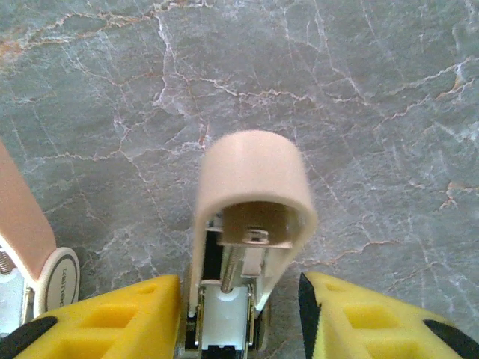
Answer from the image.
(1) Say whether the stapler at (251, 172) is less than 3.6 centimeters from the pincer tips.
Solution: nope
